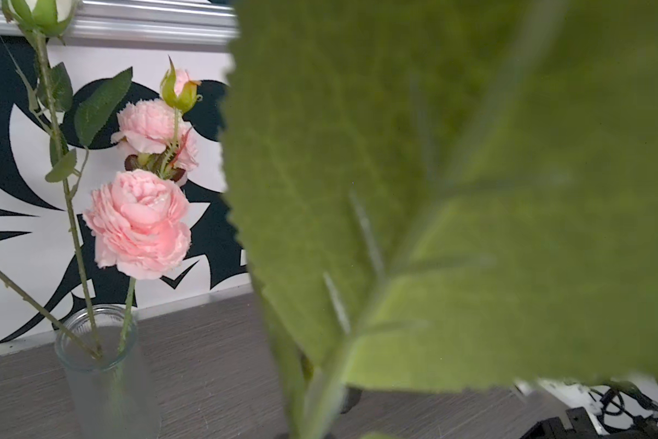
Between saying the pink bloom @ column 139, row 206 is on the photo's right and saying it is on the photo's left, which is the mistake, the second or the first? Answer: the first
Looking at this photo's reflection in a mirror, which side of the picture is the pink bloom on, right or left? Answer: right
